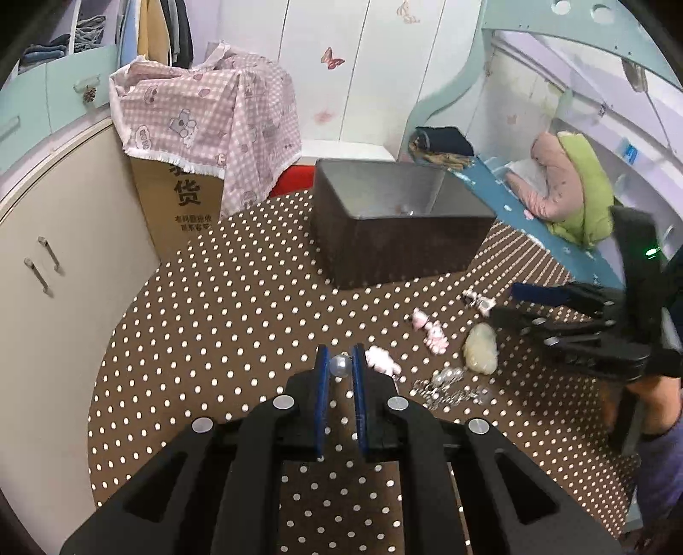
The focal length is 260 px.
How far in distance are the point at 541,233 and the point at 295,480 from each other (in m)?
1.38

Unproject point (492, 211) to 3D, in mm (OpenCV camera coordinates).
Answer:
(134, -67, 202)

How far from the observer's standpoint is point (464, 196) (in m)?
0.23

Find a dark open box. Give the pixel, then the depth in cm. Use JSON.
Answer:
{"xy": [393, 221], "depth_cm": 16.6}

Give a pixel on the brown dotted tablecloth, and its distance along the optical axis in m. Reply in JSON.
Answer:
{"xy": [239, 316], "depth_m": 0.177}

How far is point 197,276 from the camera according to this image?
194mm

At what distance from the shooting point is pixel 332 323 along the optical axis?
0.18 metres

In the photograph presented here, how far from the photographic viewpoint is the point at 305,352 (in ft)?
0.55

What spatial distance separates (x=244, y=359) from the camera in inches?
6.16

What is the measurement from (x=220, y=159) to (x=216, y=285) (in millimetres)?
604

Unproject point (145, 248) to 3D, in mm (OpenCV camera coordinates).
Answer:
(-795, -154, 843)

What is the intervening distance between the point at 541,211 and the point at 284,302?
143.8 cm

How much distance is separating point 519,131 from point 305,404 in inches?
82.38

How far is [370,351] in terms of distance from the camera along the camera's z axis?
16.8 cm

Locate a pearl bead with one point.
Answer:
(340, 365)

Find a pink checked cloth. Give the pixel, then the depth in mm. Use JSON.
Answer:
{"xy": [201, 127], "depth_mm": 550}

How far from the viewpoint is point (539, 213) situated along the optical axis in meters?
1.06

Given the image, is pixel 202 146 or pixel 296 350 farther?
pixel 202 146

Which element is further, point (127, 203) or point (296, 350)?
point (127, 203)

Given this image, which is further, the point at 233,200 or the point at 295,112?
the point at 295,112

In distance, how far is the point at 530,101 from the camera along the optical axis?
1120 millimetres
